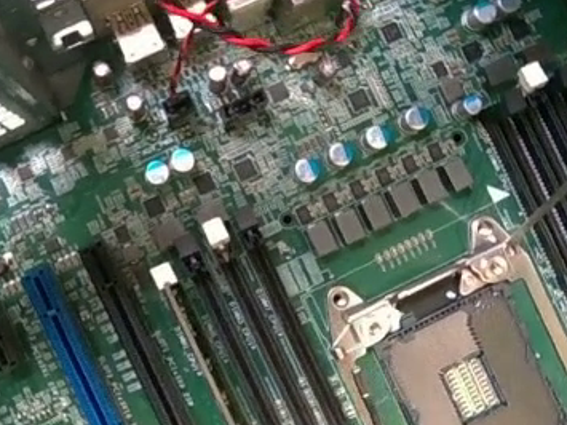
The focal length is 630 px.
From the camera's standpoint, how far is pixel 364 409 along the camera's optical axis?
0.219 m

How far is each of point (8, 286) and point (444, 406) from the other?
15.5 cm

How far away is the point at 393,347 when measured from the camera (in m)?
0.219

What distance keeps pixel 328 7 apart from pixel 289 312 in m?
0.103

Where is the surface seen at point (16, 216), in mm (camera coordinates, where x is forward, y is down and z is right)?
(206, 1, -91)

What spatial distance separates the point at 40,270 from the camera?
0.197 m

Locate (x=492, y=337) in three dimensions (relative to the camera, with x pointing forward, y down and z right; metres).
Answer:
(0.225, 0.044, 0.072)

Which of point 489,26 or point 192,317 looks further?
point 489,26

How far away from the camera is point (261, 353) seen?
214mm

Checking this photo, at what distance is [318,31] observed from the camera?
8.84 inches

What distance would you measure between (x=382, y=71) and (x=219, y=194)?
0.072m

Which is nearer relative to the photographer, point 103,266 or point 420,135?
point 103,266

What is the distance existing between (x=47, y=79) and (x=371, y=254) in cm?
12.5

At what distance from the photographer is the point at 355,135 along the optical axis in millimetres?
224

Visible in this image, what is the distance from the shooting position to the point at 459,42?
23.1 centimetres

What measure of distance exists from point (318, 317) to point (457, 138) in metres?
0.080

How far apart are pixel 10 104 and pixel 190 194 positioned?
0.219ft

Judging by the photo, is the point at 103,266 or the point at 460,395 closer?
the point at 103,266

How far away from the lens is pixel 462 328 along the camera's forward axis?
0.223 meters

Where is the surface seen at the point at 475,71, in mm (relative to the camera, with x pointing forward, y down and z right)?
(231, -50, 67)

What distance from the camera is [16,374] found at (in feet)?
0.666
